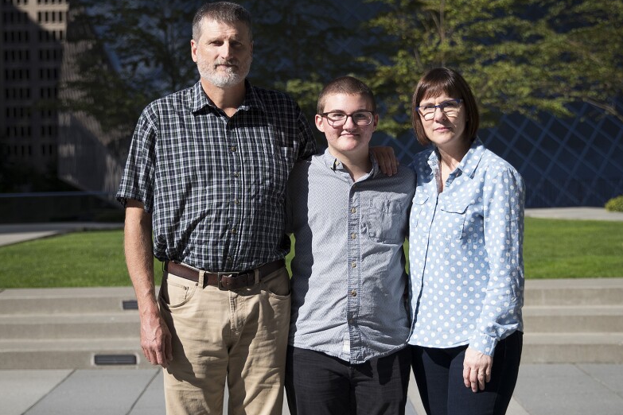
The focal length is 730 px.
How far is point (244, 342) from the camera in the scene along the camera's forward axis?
3.00 metres

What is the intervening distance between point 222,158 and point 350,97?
1.87 ft

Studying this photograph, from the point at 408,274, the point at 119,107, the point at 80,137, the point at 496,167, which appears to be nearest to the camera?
the point at 496,167

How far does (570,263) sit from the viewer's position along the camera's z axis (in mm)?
8735

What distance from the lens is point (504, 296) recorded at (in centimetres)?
255

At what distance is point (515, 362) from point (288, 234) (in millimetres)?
1114

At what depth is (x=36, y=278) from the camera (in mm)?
8366

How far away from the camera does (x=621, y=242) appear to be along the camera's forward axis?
11.2m

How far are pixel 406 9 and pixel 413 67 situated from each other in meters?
1.79

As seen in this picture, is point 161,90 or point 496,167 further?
point 161,90

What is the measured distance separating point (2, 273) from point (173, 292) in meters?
6.74

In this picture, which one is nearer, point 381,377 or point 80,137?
point 381,377

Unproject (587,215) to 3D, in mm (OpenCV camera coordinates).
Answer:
(7089, 214, 18616)

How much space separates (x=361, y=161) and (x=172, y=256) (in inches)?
33.9

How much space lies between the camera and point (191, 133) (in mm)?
2932

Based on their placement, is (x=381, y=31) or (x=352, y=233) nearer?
(x=352, y=233)

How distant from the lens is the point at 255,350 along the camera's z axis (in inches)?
117

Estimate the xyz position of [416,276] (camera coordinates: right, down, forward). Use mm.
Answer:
(400, 262, 2769)

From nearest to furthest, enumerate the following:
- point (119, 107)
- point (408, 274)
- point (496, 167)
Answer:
point (496, 167)
point (408, 274)
point (119, 107)

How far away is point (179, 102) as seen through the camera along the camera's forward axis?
2972mm

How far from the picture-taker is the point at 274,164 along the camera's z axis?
2.98m

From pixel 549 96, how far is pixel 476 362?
2841 centimetres

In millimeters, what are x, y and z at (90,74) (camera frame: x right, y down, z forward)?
(-6839, -4122, 22657)
